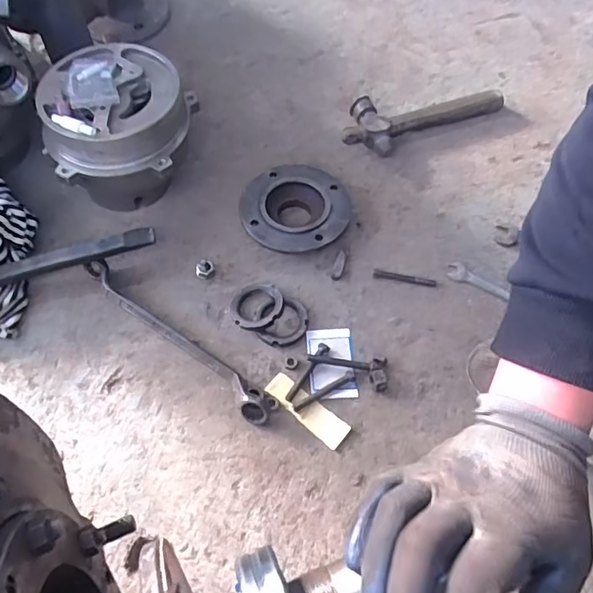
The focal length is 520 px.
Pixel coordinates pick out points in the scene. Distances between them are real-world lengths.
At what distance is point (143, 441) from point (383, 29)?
829 mm

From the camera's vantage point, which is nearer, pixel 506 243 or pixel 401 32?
pixel 506 243

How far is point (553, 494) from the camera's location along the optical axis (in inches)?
11.90

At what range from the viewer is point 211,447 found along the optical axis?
1.952ft

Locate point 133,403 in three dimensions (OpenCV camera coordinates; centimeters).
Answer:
(-19.7, 12.9, 62.1)

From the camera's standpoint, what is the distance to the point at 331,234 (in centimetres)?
70.1

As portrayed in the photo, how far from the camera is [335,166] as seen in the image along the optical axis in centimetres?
81.3

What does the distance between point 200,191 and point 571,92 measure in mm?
649

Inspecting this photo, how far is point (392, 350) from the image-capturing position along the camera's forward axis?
0.66 metres

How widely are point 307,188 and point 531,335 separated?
457 millimetres

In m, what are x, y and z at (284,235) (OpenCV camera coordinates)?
(-0.016, -0.082, 0.703)

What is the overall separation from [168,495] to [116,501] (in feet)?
0.19

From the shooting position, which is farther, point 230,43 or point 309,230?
point 230,43

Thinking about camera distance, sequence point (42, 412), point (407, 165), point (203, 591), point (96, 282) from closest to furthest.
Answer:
point (203, 591) → point (42, 412) → point (96, 282) → point (407, 165)

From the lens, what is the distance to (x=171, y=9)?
99.0 centimetres

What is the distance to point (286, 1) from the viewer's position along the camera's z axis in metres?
1.01

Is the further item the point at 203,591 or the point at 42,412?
the point at 42,412

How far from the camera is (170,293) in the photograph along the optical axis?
69.8 centimetres

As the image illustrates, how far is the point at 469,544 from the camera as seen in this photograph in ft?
0.93

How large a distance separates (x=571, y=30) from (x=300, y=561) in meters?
1.03

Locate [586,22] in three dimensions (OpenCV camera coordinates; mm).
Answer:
(548, -519, 1011)

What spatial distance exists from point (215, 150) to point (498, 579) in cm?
71.6

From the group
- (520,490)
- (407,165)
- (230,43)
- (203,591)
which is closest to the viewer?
(520,490)
